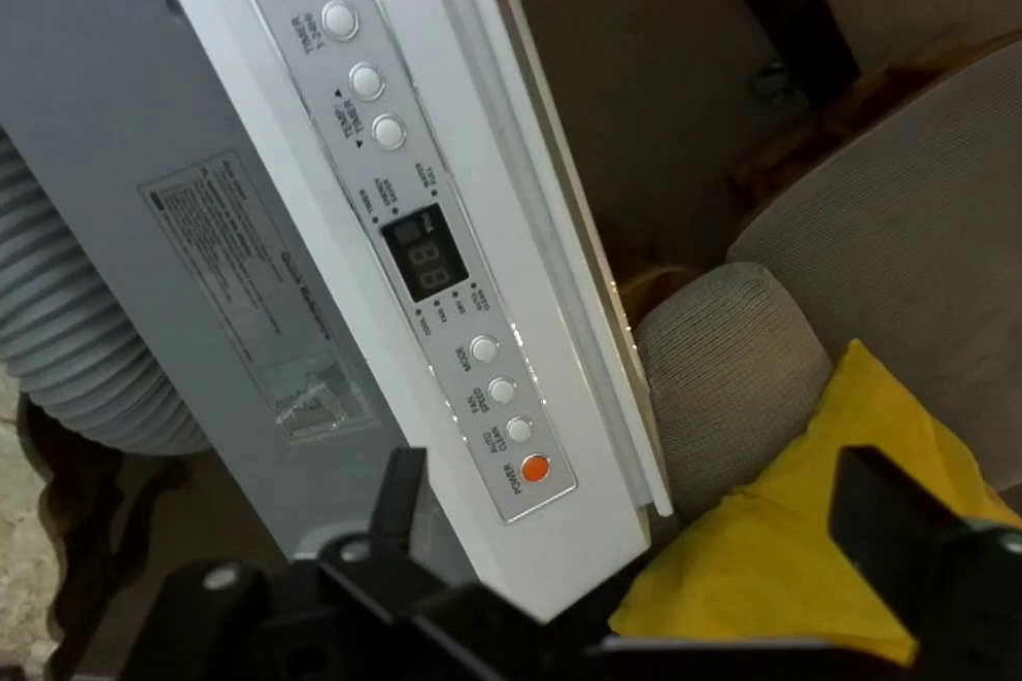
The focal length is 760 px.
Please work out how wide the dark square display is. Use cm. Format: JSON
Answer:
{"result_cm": 3.0}
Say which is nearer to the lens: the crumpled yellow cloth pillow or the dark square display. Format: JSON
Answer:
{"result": "dark square display"}
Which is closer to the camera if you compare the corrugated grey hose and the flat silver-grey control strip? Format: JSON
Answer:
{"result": "flat silver-grey control strip"}
